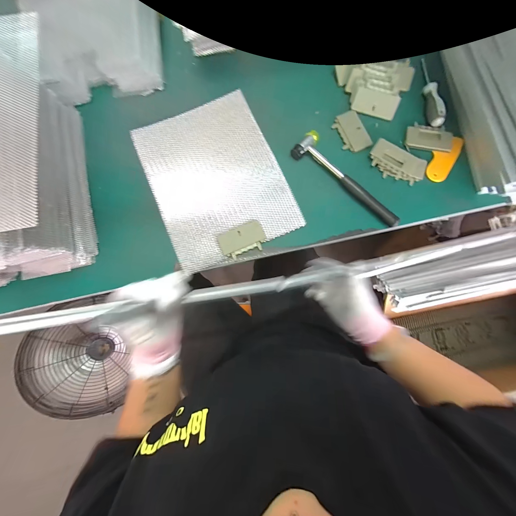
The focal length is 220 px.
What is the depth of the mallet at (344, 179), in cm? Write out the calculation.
Edges: (303, 137), (392, 226)
True size across the line of sight: about 24.4 cm
Size in pixels = sqrt((392 - 303)^2 + (226 - 137)^2) = 126 px
Distance from the camera = focal length * true size / size in pixels = 220 * 24.4 / 126 = 42.6 cm
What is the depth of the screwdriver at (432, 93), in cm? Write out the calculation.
Edges: (423, 58), (435, 128)
True size across the line of sight: about 14.1 cm
Size in pixels = sqrt((435 - 423)^2 + (128 - 58)^2) = 71 px
Distance from the camera = focal length * true size / size in pixels = 220 * 14.1 / 71 = 43.7 cm
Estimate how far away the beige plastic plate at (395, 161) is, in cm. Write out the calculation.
Edges: (370, 150), (423, 178)
True size across the line of sight: about 11.7 cm
Size in pixels = sqrt((423 - 370)^2 + (178 - 150)^2) = 60 px
Distance from the camera = focal length * true size / size in pixels = 220 * 11.7 / 60 = 42.9 cm
